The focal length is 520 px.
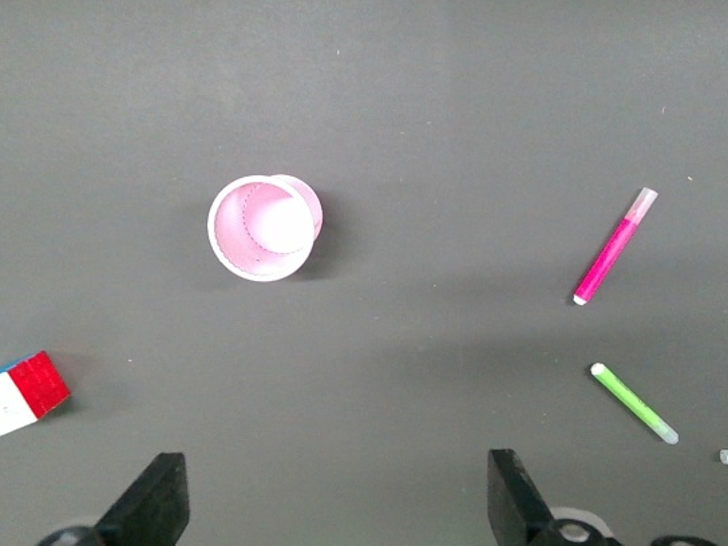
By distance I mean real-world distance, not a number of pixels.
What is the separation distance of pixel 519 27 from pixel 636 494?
533 mm

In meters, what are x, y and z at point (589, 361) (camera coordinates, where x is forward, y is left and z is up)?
(0.560, -0.247, -0.098)

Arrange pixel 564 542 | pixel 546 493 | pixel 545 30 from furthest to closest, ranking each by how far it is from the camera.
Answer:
pixel 546 493, pixel 545 30, pixel 564 542

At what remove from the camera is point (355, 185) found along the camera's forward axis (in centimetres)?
52.5

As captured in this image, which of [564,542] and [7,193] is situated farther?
[7,193]

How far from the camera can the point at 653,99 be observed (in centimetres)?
49.7

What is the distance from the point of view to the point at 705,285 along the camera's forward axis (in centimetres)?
53.7

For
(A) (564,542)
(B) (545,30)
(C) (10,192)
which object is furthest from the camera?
(C) (10,192)

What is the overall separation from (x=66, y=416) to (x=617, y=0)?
72.4cm

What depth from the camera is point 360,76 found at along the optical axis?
1.646 feet

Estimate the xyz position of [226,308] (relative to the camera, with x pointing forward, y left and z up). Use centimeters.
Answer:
(56.0, 14.8, -3.8)

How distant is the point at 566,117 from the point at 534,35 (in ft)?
0.27

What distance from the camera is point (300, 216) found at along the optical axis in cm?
52.9

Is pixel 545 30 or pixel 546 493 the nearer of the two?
pixel 545 30

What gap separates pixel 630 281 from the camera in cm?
53.8

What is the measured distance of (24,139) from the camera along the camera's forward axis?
1.727 ft

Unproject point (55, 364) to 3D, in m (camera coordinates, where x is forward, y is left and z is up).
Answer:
(0.582, 0.347, -0.103)

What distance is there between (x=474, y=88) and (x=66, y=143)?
16.09 inches

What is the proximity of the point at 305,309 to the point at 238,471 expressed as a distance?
219 mm

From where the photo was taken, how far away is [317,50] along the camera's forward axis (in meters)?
0.50

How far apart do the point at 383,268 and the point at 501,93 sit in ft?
0.68

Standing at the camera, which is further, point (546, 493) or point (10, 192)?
point (546, 493)

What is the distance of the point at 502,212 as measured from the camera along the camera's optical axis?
527 millimetres
